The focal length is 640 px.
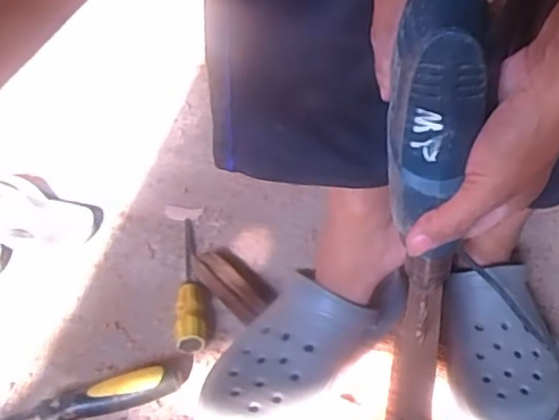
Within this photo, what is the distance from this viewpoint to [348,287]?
578 mm

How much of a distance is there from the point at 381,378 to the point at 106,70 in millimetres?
936

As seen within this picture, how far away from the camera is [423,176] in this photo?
14.80 inches

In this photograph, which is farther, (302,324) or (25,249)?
(25,249)

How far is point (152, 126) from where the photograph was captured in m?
1.45

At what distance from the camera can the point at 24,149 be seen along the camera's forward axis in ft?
3.79

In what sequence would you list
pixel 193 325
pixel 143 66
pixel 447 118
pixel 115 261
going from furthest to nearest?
1. pixel 143 66
2. pixel 115 261
3. pixel 193 325
4. pixel 447 118

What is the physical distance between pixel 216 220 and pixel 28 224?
0.23 meters

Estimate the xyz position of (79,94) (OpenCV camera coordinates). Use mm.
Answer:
(-368, -217, 1287)

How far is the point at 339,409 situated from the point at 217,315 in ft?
0.64

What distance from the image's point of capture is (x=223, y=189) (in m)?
0.90

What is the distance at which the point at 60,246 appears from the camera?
0.82 m

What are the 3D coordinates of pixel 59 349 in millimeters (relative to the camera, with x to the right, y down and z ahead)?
(-232, 150, 735)

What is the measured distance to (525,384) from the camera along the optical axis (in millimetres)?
587

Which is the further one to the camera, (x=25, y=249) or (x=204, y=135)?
(x=204, y=135)

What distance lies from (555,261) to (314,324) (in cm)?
35.2

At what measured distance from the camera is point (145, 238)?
2.764 feet

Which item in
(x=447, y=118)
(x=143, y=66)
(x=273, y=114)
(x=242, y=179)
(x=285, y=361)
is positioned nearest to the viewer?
(x=447, y=118)

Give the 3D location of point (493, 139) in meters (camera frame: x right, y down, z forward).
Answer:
(0.120, -0.040, 0.344)

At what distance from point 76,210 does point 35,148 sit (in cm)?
36.7

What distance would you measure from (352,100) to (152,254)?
414mm

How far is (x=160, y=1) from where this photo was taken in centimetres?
147.2

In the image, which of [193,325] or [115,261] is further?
[115,261]
